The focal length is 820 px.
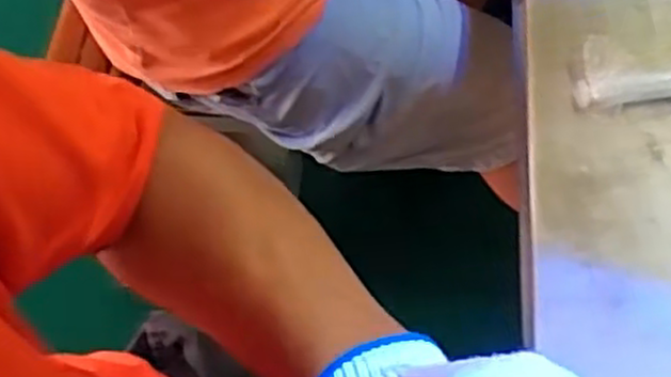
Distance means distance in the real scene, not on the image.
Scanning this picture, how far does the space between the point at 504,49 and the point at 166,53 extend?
1.199ft

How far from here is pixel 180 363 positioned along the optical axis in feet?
2.14

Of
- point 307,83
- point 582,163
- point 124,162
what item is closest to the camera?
point 124,162

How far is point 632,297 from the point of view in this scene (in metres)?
0.54

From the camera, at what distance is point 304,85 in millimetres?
855

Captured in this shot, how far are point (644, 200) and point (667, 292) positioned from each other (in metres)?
0.07

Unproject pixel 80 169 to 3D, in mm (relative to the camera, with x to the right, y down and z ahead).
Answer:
(-112, -9, 378)

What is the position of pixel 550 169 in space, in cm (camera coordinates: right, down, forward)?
(15.7, -1.4, 58.7)

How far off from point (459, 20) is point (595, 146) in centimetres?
35.4

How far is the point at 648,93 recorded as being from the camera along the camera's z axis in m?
0.62

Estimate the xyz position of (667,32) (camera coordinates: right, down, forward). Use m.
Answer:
(0.271, -0.127, 0.645)

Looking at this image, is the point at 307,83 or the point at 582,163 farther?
the point at 307,83

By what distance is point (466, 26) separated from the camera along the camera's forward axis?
0.91 meters

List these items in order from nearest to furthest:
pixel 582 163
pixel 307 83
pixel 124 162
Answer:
1. pixel 124 162
2. pixel 582 163
3. pixel 307 83

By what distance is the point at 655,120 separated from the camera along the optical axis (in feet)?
2.01

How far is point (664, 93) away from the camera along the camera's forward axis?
0.62 metres

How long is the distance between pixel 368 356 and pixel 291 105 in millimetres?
539

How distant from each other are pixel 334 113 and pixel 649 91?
355 millimetres

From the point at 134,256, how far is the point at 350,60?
449 millimetres

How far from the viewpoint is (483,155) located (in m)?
0.97

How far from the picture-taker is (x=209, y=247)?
0.41m
